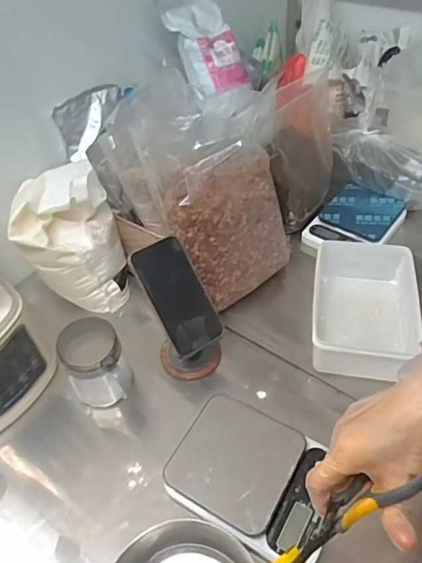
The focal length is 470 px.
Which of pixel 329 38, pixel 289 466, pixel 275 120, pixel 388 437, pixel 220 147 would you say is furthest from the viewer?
pixel 329 38

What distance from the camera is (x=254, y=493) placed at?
1.805ft

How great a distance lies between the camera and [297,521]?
538mm

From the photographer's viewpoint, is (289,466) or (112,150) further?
(112,150)

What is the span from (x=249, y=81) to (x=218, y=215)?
1.211ft

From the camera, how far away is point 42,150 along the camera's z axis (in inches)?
32.07

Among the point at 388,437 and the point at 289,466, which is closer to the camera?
the point at 388,437

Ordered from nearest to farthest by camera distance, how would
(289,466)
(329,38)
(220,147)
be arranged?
(289,466)
(220,147)
(329,38)

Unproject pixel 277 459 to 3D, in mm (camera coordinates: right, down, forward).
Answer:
(83, 219, 578)

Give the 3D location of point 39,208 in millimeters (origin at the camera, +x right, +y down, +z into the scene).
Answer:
(-263, -112, 726)

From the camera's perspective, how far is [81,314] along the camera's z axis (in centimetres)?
85.0

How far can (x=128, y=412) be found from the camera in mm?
719

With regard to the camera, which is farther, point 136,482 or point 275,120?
point 275,120

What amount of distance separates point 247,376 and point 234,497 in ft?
0.811

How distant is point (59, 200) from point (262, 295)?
0.360m

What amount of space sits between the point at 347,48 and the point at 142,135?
2.271 feet

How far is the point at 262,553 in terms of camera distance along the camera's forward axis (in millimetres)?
521

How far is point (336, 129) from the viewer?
0.955 meters

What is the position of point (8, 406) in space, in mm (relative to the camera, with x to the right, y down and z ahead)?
(-280, 172, 651)

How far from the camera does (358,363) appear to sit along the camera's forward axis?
647mm

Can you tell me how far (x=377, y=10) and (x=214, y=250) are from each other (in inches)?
28.47

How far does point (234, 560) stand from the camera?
505 mm

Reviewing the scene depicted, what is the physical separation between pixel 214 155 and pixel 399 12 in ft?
2.296
